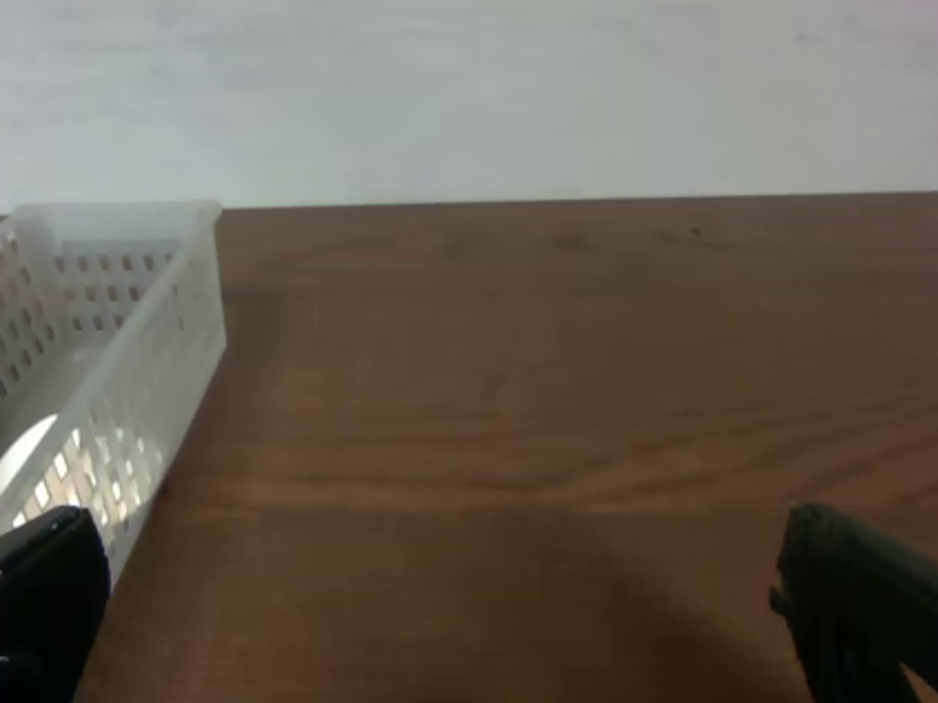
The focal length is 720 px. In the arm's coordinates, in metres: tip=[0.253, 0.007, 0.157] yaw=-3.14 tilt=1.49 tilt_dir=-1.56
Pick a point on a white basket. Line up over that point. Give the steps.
White basket: at (158, 327)
Spot straight below the gripper: below the picture
Gap right in the picture: about -0.132 m
Gap up in the picture: about 0.217 m
Picture right, in the arm's axes = (cos(yaw), sin(yaw)) = (cos(-3.14), sin(-3.14)) = (-1.000, -0.002)
Picture up, in the arm's axes = (-sin(yaw), cos(yaw)) = (0.002, -1.000)
Move = gap right * picture right + gap up * picture up = -0.132 * (-1.000, -0.002) + 0.217 * (0.002, -1.000) = (0.132, -0.217) m
New position = tip + move = (0.253, 0.007) + (0.132, -0.217) = (0.385, -0.210) m
Distance to move = sqrt(0.132^2 + (-0.217)^2) = 0.254 m
Lined up already (within 0.02 m)? 0.254 >= 0.02, so no
